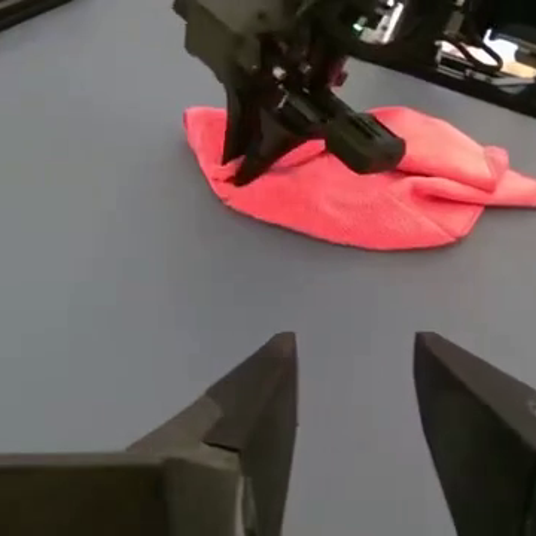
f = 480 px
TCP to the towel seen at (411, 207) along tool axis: 24.2 cm
